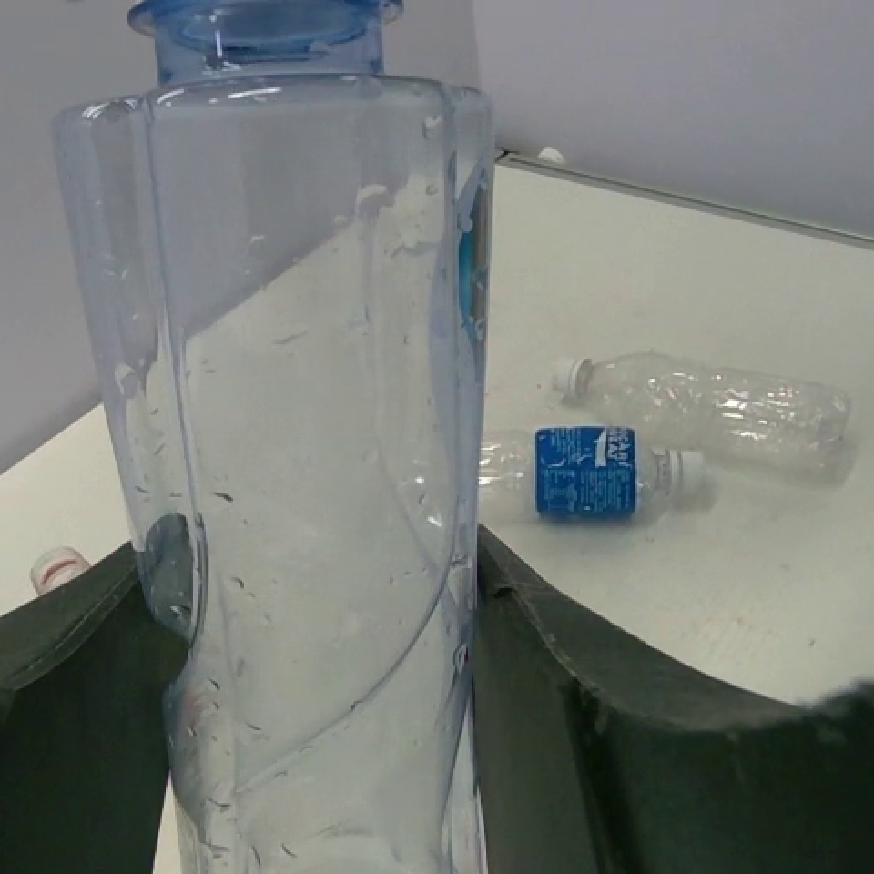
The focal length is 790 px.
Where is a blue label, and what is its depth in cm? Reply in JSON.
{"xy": [587, 456], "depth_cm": 55.8}
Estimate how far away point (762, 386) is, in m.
0.62
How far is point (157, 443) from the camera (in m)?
0.09
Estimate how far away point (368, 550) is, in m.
0.09
